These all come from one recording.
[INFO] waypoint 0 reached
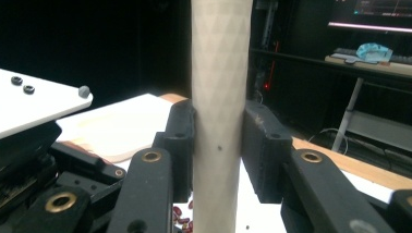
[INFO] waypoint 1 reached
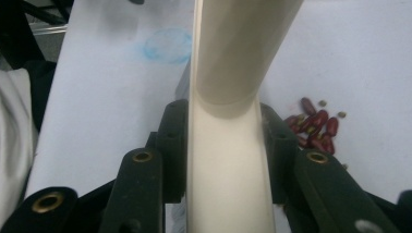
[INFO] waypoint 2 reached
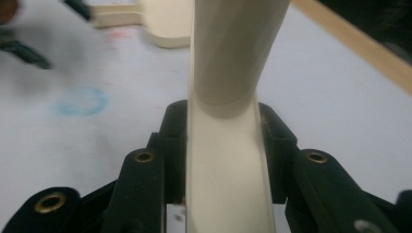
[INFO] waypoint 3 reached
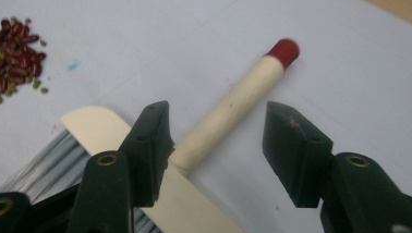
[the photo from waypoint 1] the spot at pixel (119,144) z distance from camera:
17.3 centimeters.
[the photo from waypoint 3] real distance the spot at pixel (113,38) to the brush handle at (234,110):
14.0 centimeters.
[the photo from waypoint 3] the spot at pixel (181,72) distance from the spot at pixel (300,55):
11.3 centimeters.
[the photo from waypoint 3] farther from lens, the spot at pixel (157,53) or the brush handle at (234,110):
The spot at pixel (157,53).
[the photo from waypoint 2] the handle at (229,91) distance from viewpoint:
8.9 centimeters.
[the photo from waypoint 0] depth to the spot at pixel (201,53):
9.0 centimeters.
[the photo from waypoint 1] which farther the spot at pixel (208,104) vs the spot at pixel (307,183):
The spot at pixel (208,104).
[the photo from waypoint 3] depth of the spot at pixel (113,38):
22.3 centimeters.
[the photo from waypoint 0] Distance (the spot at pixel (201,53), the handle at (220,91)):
1.6 centimeters.
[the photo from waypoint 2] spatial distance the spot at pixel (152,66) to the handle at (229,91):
23.9 centimeters.
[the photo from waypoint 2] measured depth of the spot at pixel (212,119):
9.2 centimeters.
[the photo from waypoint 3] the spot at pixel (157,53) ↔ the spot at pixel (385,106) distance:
20.3 centimeters.
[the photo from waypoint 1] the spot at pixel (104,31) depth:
23.3 centimeters.
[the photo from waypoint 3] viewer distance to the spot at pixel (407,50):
23.2 centimeters.
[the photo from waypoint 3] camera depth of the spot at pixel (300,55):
22.4 centimeters.
